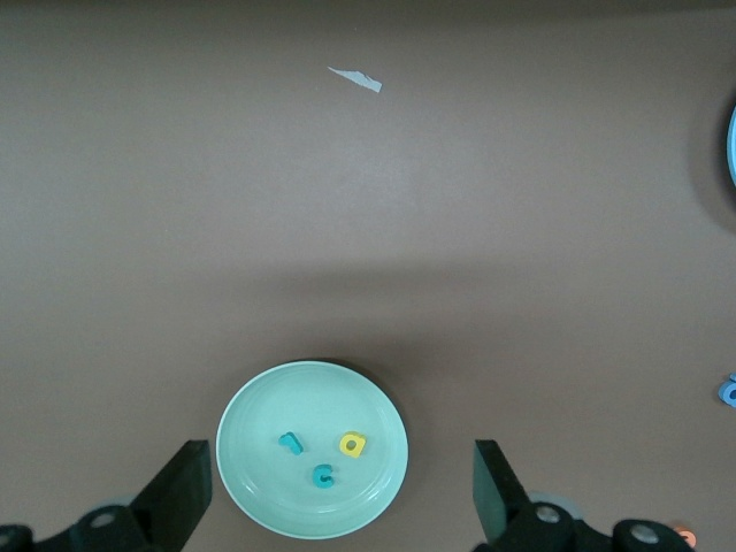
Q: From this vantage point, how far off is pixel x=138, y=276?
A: Approx. 46 centimetres.
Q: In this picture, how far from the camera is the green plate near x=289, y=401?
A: Approx. 47 centimetres.
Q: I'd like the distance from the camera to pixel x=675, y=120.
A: Approx. 44 centimetres.
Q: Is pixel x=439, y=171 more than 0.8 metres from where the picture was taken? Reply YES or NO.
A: NO.
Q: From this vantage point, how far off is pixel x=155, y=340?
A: Approx. 47 centimetres.
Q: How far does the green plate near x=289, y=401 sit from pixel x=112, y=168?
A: Approx. 30 centimetres.
